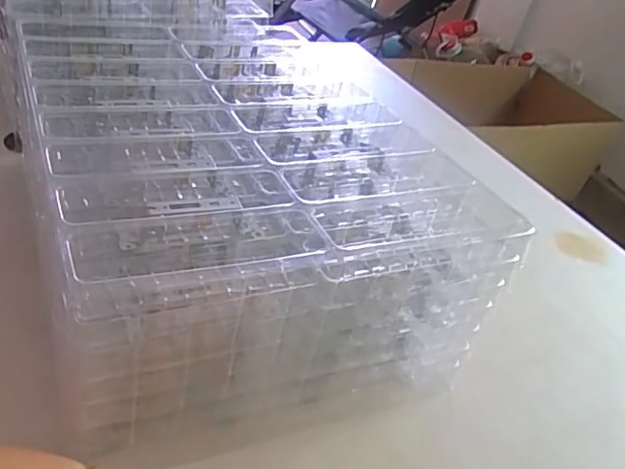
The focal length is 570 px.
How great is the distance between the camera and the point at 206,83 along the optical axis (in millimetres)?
550

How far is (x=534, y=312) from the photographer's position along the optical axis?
0.643 m

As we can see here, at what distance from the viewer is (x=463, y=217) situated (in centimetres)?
49.4

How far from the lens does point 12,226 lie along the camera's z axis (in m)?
0.571

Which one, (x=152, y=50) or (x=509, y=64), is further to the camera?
(x=509, y=64)

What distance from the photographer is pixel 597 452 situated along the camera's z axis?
544 millimetres

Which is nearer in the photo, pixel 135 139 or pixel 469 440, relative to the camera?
pixel 135 139

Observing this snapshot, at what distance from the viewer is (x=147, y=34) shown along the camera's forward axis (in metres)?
0.633

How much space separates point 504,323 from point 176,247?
1.180 ft

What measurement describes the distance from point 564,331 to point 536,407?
115mm

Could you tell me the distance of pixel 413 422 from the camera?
0.519 metres

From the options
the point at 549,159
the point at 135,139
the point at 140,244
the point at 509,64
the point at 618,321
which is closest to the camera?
the point at 140,244

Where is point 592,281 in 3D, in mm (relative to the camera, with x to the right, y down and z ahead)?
(318, 50, 741)

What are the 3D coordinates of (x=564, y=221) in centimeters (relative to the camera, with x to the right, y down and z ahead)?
(33.2, -2.4, 84.8)

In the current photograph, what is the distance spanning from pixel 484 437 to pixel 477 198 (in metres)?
0.201

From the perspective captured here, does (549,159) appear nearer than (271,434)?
No

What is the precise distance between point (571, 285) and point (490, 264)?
305 millimetres

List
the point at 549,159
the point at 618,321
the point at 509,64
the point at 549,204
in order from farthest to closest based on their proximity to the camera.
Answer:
the point at 509,64 → the point at 549,159 → the point at 549,204 → the point at 618,321

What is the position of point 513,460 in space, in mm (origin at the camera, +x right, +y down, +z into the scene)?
(155, 179, 513)

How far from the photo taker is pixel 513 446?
52.3cm

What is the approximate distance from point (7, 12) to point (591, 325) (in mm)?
730

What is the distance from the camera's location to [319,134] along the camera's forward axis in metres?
0.547
